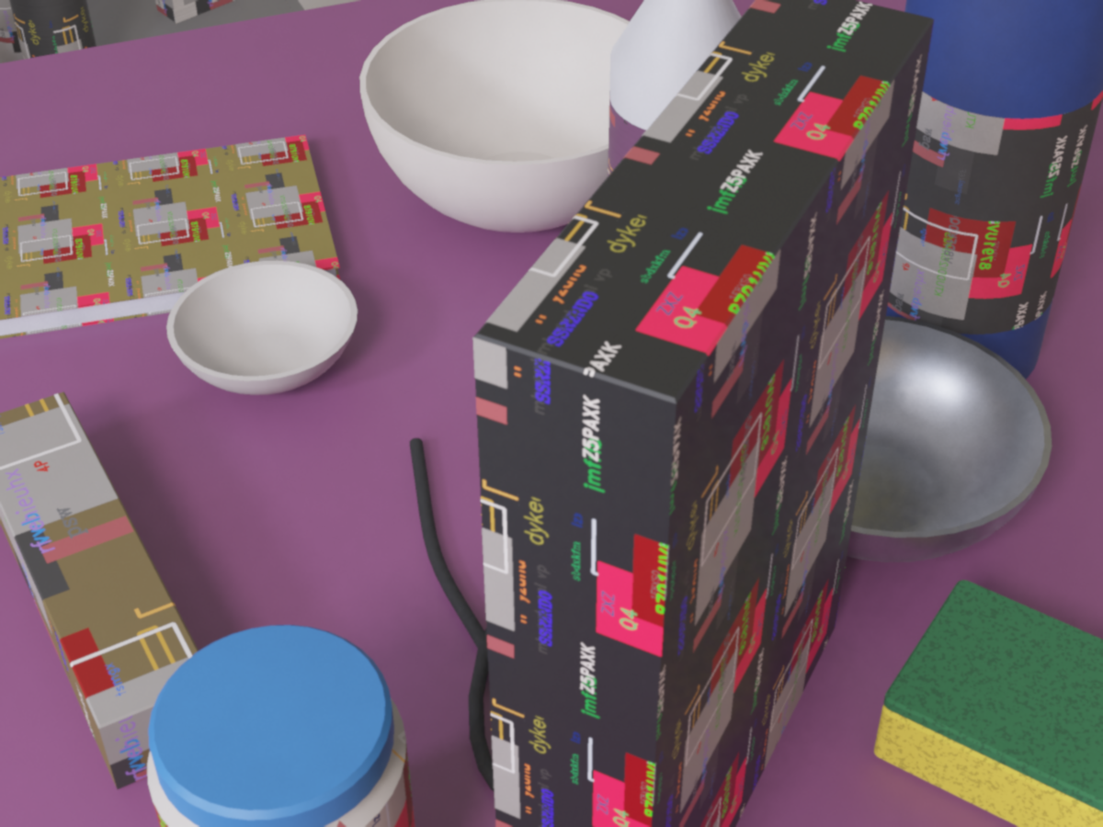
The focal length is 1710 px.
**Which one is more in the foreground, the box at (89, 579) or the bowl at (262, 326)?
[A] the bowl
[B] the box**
B

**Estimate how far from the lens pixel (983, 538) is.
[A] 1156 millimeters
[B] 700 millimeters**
B

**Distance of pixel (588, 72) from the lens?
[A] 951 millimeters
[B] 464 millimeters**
A

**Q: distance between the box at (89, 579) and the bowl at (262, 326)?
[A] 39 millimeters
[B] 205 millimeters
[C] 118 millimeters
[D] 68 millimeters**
B

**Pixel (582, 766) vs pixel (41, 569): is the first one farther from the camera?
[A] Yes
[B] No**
B

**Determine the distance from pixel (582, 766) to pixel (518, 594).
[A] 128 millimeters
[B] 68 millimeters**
B

